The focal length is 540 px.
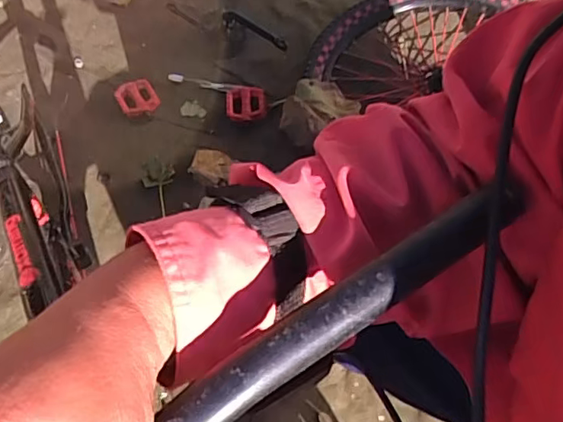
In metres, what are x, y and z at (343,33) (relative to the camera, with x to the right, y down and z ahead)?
(0.116, -0.332, 1.008)

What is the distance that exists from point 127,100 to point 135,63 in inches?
4.22

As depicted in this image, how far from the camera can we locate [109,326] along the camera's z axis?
0.690 ft

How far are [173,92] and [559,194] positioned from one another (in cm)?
89.3

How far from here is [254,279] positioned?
0.823 feet

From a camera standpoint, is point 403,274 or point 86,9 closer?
point 403,274

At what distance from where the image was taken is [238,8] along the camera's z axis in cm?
120.9

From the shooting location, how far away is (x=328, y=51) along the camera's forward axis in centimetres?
100.5

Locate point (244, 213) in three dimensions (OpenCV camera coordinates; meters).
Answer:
(-0.018, 0.001, 0.258)

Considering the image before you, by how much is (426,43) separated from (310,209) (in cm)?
92.1

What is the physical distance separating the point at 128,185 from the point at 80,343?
31.44 inches

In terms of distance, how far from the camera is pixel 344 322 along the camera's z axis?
0.754 feet

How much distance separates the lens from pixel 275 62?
1.10m

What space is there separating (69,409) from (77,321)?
34 millimetres

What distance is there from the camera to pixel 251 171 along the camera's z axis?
285 millimetres

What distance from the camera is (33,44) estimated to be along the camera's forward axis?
3.702ft

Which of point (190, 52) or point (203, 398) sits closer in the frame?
point (203, 398)

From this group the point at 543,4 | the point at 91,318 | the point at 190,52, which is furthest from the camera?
the point at 190,52

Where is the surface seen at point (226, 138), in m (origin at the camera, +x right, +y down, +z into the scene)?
(-0.105, -0.139, 1.022)

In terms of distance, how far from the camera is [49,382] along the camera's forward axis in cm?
18.6

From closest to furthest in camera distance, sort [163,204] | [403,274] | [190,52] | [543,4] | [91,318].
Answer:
[91,318]
[403,274]
[543,4]
[163,204]
[190,52]

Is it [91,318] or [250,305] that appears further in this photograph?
[250,305]

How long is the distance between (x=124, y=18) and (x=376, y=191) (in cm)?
108.2
